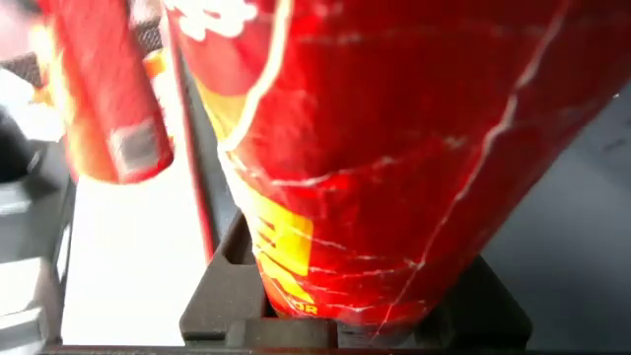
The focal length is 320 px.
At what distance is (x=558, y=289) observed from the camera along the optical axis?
0.670 ft

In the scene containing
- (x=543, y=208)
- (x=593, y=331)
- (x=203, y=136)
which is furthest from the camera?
(x=203, y=136)

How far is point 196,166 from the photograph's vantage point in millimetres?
292

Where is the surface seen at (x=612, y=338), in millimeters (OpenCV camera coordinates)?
(172, 93, 185)

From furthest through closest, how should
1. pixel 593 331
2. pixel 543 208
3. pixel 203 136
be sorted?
pixel 203 136 → pixel 543 208 → pixel 593 331

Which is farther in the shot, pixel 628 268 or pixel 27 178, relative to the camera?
pixel 27 178

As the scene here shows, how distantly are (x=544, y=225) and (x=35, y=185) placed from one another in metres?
0.521

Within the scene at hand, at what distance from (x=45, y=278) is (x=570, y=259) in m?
0.452

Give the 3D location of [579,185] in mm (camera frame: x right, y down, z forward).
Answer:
(212, 7, 255)

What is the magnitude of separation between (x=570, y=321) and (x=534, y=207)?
0.084 m

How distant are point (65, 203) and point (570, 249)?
498 millimetres

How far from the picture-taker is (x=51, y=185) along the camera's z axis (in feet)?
1.289

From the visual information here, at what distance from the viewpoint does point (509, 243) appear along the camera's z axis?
228 millimetres

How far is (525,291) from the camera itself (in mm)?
205

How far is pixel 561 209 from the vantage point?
0.243 m

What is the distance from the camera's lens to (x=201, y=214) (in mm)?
255

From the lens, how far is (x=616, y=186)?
249mm

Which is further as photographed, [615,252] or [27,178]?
[27,178]

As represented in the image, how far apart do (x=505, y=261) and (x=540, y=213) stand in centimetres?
5.6

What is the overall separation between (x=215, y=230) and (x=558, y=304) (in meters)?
0.235

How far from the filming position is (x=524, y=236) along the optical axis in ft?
0.756

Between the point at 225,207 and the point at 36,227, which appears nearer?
the point at 225,207

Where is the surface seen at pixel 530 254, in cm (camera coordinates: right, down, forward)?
(15.0, 5.4, 22.1)
